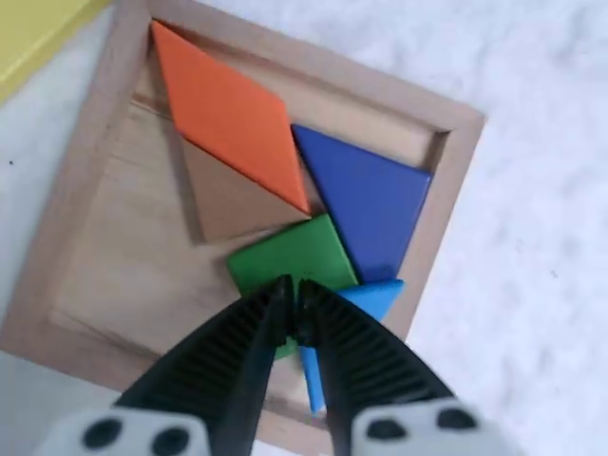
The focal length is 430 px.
How far from the camera would you say the surface at [437, 405] is? Use cm.
7.8
What's the depth of the surface at [351, 403] in this frame? Use cm.
8.2
Along the viewing direction, how far away is the surface at [394, 213]? Use cm.
13.5
Length of the straight line joining the surface at [61, 261] and the surface at [394, 213]? Use cm.
10.7
How much distance separates the camera from the surface at [474, 392]? Use cm.
14.8
How far back from the lens is the surface at [61, 261]? Use cm.
13.8
Find the distance between the surface at [338, 263] and the camera. Use cm.
13.4
Depth reading at the surface at [146, 97]? Use cm.
13.8
